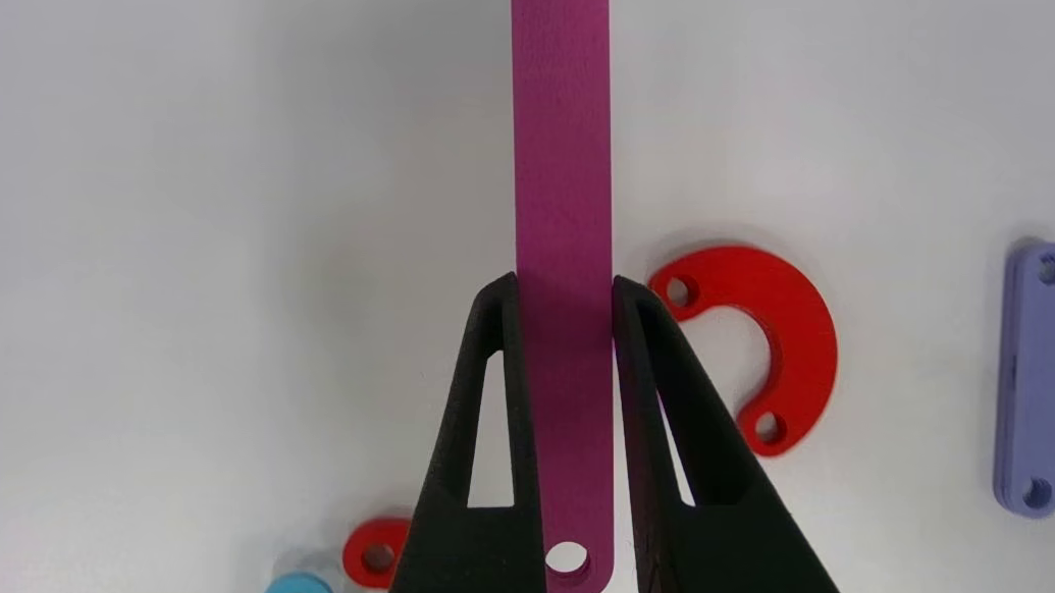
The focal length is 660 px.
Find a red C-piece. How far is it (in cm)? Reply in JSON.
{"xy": [731, 276], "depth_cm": 19.9}
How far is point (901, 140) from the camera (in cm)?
21.1
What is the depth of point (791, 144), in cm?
20.8
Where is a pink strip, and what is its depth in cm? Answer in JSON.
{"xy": [559, 16], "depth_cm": 12.1}
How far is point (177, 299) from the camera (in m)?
0.19
